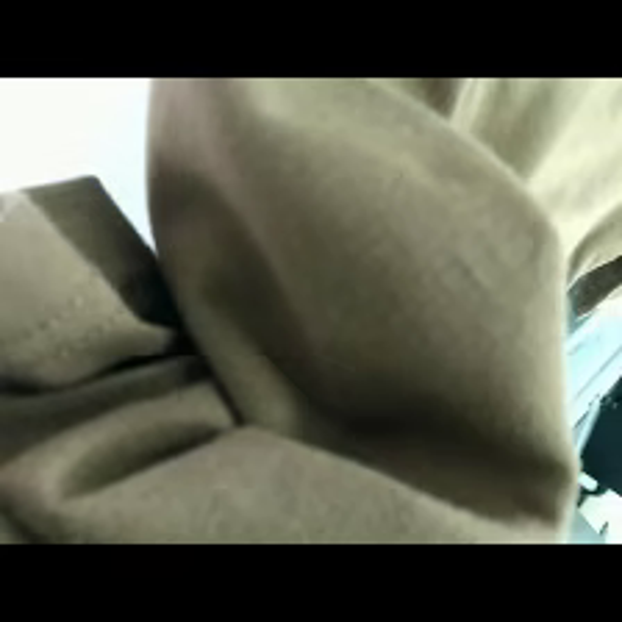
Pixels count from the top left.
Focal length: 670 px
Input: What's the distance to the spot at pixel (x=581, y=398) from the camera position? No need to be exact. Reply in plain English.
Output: Maybe 530 millimeters.
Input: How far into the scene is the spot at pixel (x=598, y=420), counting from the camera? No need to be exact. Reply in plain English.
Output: It's about 567 millimeters away.
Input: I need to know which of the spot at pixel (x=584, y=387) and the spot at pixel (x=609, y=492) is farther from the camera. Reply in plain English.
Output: The more distant is the spot at pixel (x=609, y=492).
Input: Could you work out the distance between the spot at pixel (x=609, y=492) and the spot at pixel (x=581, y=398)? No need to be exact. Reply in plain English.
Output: ~136 millimeters
